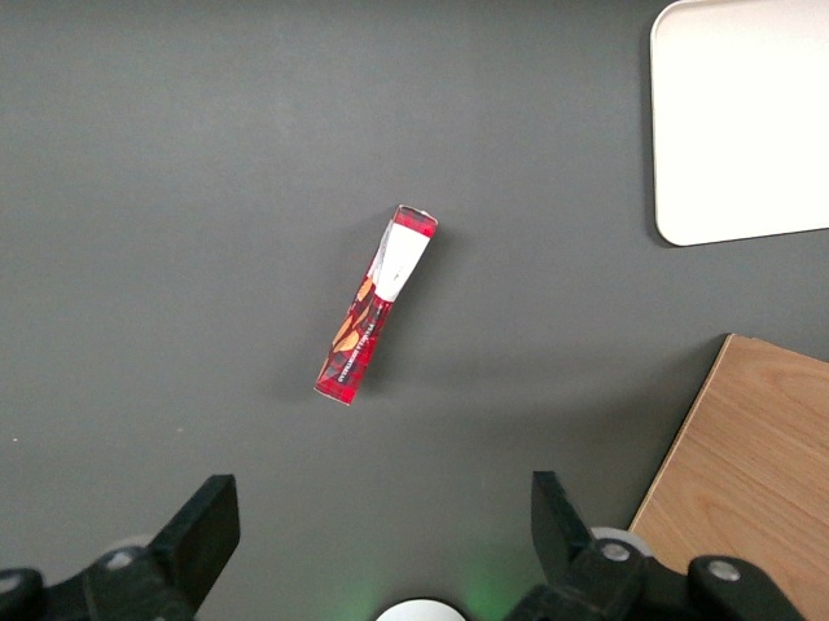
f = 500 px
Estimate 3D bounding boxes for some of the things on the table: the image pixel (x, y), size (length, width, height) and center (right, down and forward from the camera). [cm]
red snack bar: [403, 242], [20.2, 4.2, 11.6], [-4.1, -1.3, 53.9] cm

